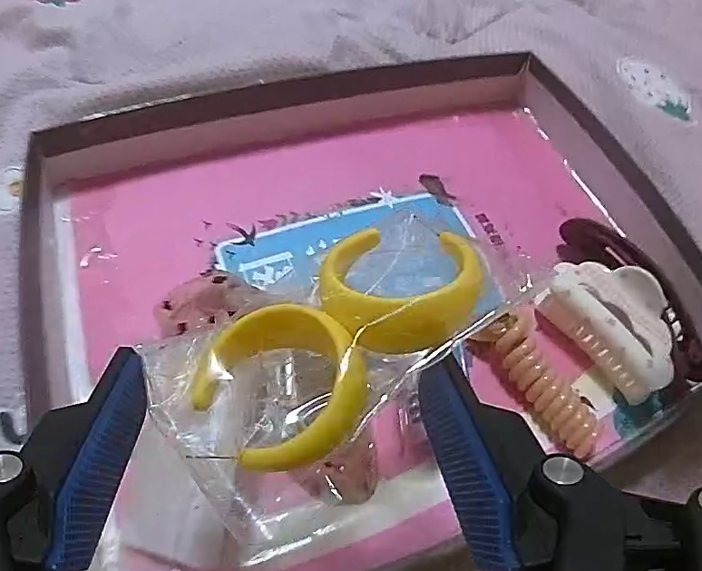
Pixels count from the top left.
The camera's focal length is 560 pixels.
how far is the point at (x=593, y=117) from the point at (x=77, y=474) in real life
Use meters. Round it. 0.31 meters
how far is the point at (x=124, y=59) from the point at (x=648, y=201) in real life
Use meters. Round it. 0.32 meters
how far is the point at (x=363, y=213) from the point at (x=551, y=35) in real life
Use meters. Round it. 0.25 meters
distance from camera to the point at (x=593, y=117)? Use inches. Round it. 12 inches
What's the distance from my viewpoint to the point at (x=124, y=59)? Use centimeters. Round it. 31 centimeters
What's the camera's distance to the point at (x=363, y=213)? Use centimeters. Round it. 27 centimeters
